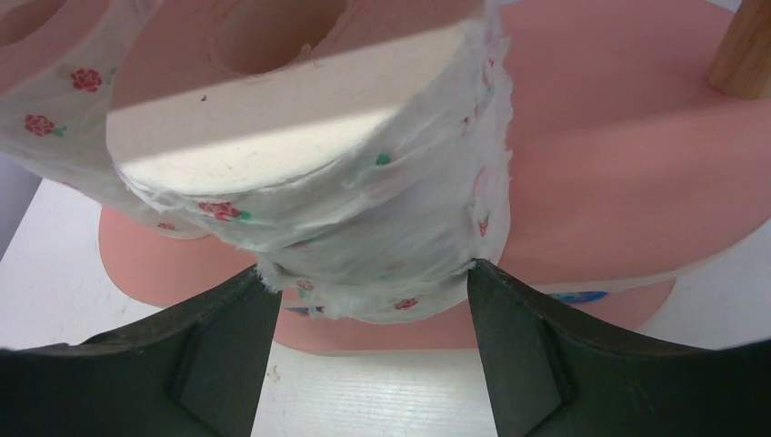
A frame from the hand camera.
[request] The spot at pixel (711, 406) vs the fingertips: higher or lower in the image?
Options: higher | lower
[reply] lower
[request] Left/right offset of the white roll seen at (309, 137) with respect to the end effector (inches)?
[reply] 0.5 inches to the left
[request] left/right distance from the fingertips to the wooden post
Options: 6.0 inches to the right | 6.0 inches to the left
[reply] 6.0 inches to the right
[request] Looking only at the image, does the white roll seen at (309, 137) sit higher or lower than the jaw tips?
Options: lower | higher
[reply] higher
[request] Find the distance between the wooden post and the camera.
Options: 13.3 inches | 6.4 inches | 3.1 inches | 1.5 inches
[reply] 6.4 inches
